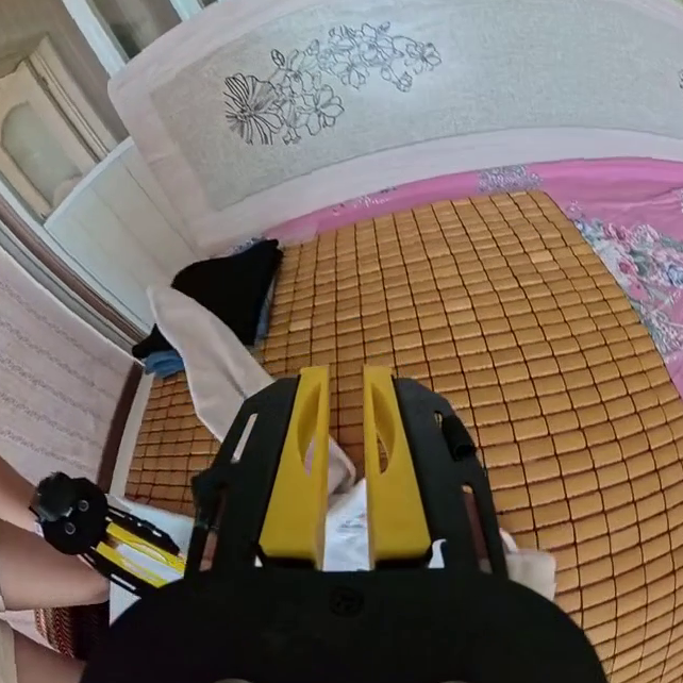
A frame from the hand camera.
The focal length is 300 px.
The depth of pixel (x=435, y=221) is 52.0 centimetres.
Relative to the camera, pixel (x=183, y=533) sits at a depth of 32.9 centimetres.
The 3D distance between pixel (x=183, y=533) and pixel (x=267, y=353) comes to 30.5 centimetres.
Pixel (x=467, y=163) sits 53.1 centimetres from the camera.
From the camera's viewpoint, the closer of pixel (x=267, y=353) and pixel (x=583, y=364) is pixel (x=583, y=364).
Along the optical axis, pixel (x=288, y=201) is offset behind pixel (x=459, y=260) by 18.4 centimetres.
